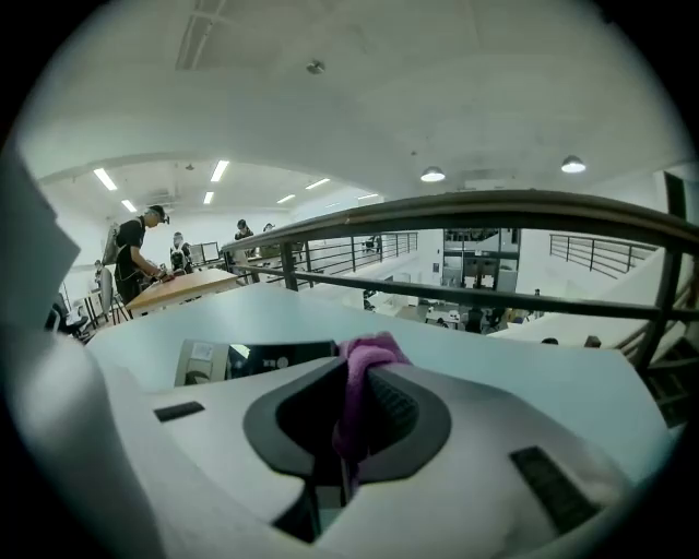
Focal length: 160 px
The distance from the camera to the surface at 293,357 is 0.12 m.
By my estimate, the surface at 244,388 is 0.06 m from the camera.
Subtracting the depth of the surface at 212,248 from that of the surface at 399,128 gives -0.60 m.
